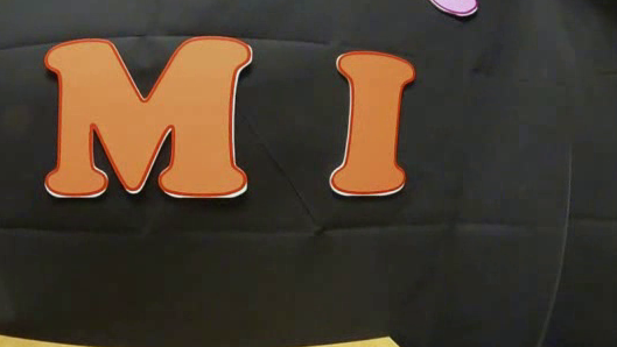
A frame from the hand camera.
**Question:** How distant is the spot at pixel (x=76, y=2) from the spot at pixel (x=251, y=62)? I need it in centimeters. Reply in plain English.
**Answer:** As the crow flies, the spot at pixel (x=251, y=62) to the spot at pixel (x=76, y=2) is 31.2 centimeters.

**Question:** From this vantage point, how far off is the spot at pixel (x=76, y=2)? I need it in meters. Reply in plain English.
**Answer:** The z-distance from the camera to the spot at pixel (x=76, y=2) is 0.449 meters.

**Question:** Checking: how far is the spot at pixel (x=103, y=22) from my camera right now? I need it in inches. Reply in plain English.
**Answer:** The range from the camera to the spot at pixel (x=103, y=22) is 18.5 inches.

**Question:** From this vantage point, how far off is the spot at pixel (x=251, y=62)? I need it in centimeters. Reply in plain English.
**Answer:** The range from the camera to the spot at pixel (x=251, y=62) is 54.2 centimeters.

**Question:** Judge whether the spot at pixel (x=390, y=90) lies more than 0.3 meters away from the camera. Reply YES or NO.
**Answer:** YES.

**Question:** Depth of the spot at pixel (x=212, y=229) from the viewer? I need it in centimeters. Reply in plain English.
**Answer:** From where the picture was taken, the spot at pixel (x=212, y=229) is about 56.8 centimeters away.

